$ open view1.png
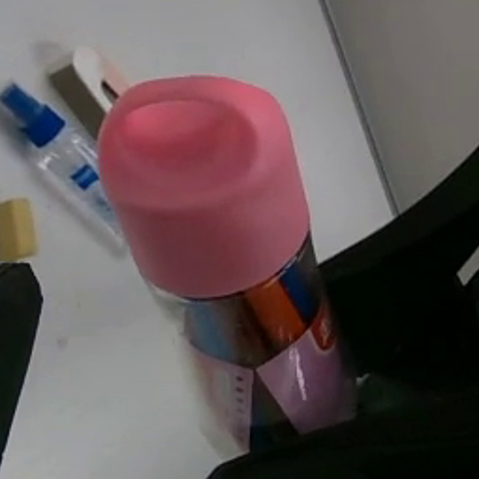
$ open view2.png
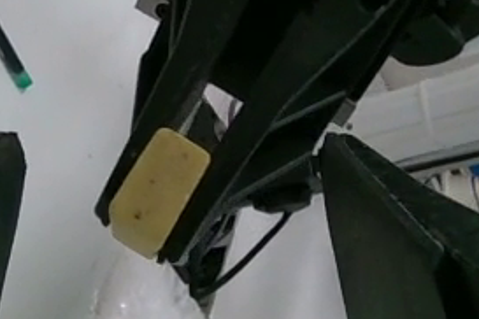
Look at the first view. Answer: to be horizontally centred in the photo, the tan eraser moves right.
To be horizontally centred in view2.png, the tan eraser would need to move right.
